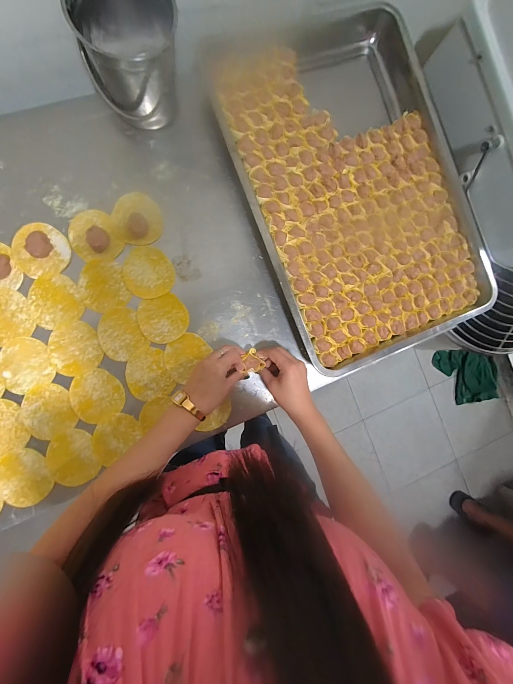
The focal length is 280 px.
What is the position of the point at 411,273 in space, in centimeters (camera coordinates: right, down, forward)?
(28.3, -12.4, 50.7)

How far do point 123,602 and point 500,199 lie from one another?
853 mm

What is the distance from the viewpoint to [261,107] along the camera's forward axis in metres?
0.471

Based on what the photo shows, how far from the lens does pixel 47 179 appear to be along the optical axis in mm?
442

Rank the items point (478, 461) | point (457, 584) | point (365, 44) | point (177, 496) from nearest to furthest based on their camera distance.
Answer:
point (177, 496) → point (365, 44) → point (457, 584) → point (478, 461)

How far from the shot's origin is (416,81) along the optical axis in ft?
1.733

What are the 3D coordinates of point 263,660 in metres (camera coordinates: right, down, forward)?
(0.004, 0.160, 0.139)

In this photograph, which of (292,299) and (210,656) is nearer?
(210,656)

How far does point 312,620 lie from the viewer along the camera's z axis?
14.9 centimetres

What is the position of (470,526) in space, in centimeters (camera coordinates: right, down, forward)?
(103.1, 89.0, 133.3)

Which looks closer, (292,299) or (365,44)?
(292,299)

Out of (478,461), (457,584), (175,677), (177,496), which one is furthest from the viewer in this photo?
(478,461)

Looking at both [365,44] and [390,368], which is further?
[390,368]

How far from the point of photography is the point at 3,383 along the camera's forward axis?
42.6 centimetres

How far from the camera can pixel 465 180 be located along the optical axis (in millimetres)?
590

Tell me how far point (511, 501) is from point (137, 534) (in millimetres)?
1868

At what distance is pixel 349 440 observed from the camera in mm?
1357

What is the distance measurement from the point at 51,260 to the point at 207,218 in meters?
0.261

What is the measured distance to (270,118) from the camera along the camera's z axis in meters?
0.477

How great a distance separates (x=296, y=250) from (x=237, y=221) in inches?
4.69

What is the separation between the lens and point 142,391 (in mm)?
457

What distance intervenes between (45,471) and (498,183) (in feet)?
3.265

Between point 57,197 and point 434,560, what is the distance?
1915 mm
